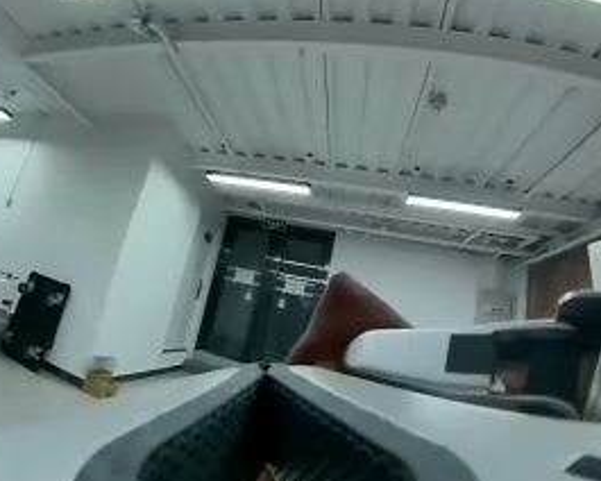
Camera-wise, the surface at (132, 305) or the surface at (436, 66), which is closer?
The surface at (436, 66)
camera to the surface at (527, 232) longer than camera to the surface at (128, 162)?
Yes
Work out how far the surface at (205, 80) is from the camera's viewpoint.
8.7 feet
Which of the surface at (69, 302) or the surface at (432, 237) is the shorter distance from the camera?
The surface at (69, 302)
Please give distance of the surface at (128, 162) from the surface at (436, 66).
9.7 feet
